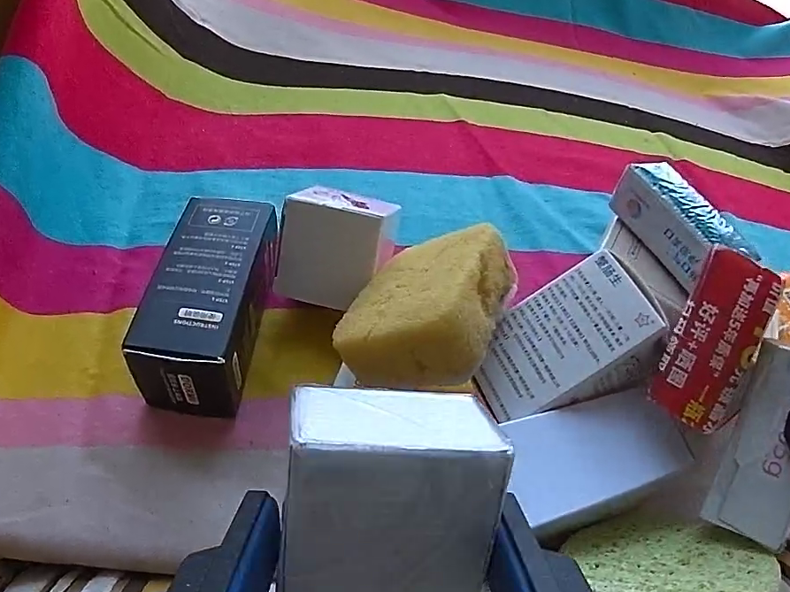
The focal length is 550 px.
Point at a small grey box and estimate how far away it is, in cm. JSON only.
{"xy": [398, 479], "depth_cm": 9.9}
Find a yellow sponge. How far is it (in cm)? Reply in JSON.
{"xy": [418, 327], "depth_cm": 16.1}
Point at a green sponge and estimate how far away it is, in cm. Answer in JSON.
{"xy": [698, 579], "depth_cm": 13.4}
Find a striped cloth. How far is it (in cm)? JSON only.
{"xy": [463, 59], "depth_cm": 42.3}
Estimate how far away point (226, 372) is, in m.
0.179
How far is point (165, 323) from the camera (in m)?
0.178
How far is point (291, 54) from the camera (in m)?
0.378
